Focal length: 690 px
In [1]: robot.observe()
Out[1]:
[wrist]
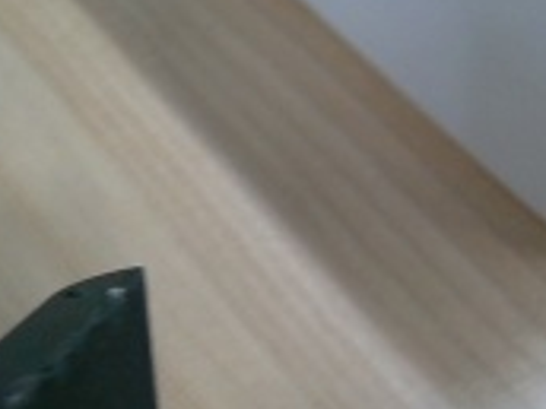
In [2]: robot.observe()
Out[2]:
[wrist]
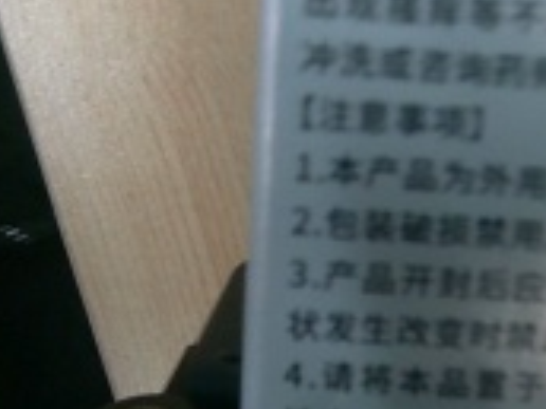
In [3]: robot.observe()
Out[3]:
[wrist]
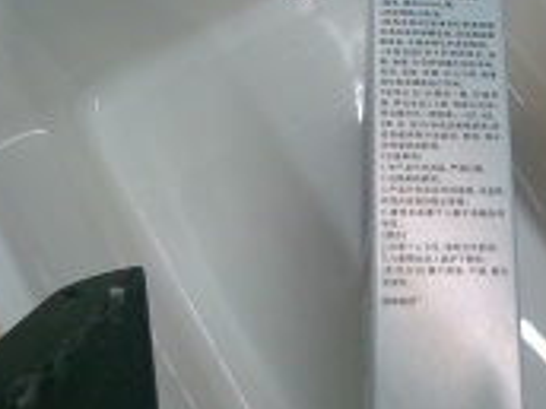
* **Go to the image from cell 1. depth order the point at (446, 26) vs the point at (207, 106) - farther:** The point at (207, 106).
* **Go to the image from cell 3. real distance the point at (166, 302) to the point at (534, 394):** 0.138 m.
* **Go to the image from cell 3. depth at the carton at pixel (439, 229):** 0.163 m.
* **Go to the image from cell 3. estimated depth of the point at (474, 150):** 0.169 m.
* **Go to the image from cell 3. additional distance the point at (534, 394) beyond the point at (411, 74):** 0.055 m.
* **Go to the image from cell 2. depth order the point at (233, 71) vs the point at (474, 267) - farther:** The point at (233, 71).
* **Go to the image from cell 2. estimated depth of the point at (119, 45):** 0.131 m.
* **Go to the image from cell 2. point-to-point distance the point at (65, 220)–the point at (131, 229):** 0.012 m.
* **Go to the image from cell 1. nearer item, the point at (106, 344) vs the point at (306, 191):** The point at (106, 344).
